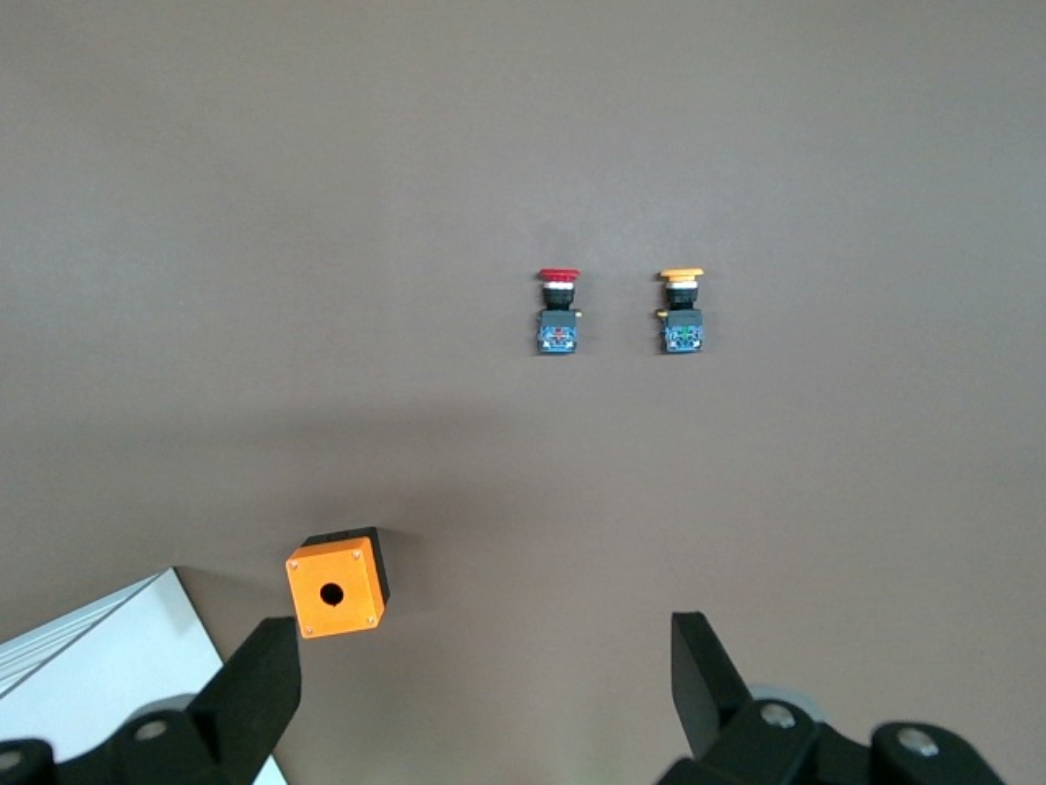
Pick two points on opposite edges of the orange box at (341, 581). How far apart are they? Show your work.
True size ≈ 8.5 cm
Opposite edges: (291, 590), (385, 575)
Size in the image = sqrt((385 - 291)^2 + (590 - 575)^2) = 95 px
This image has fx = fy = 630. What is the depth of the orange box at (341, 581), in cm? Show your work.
Distance = focal length * true size / size in the image = 630 * 8.5 / 95 = 56.4 cm
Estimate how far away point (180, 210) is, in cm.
59.1
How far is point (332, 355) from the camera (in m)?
0.611
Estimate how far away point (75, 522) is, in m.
0.629
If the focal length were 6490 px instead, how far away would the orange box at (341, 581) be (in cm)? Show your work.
Distance = focal length * true size / size in the image = 6490 * 8.5 / 95 = 580.7 cm
